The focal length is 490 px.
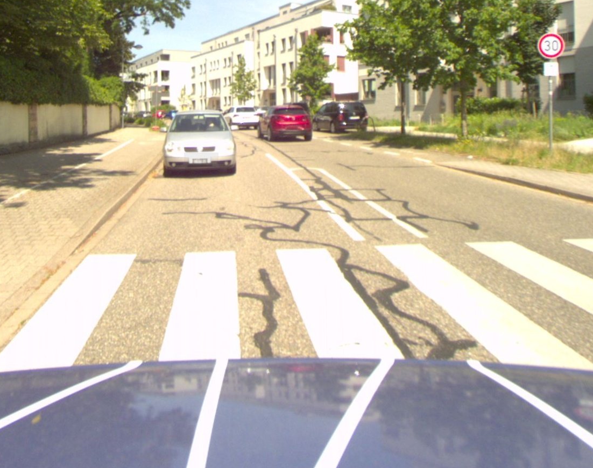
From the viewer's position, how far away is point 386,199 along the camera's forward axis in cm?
881

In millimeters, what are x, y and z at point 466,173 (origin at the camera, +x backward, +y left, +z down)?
(-11409, -3617, -1398)

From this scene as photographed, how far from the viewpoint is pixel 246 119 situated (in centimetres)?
2981

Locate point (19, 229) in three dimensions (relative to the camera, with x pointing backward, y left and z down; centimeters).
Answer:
(-621, 369, -2)

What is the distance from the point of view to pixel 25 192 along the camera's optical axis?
8372mm

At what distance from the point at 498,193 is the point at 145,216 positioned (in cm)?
610

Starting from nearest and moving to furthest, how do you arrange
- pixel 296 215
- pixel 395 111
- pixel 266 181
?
pixel 296 215 < pixel 266 181 < pixel 395 111

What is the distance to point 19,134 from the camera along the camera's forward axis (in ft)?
44.6

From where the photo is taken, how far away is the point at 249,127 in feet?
99.7

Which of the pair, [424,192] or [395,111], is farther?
[395,111]

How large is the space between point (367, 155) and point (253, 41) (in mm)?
54000

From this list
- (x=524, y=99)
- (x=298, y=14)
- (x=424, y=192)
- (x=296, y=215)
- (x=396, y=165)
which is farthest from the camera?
(x=298, y=14)

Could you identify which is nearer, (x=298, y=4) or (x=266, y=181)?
(x=266, y=181)

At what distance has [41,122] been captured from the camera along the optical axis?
15.1m

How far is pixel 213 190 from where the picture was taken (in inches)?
375

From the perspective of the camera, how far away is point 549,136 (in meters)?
18.4

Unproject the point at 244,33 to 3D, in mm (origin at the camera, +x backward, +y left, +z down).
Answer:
(-65596, 7518, -28367)

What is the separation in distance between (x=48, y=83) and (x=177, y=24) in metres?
19.8

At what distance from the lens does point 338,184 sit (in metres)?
10.1

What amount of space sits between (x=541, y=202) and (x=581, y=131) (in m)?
11.1

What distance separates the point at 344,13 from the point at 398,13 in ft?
110

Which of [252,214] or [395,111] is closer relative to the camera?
[252,214]

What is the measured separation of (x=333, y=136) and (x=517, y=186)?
14.9 metres
